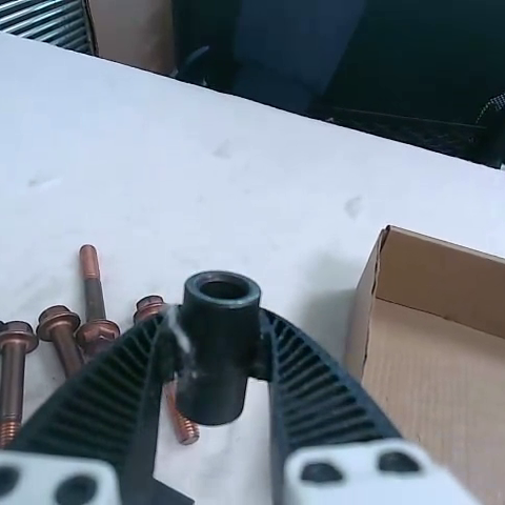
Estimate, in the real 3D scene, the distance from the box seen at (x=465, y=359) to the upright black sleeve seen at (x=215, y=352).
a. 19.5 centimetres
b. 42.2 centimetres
a.
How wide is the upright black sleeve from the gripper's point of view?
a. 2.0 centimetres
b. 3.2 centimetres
a.
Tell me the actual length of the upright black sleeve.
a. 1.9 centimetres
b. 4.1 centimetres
b.
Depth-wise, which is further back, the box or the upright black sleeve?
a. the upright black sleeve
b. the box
b.
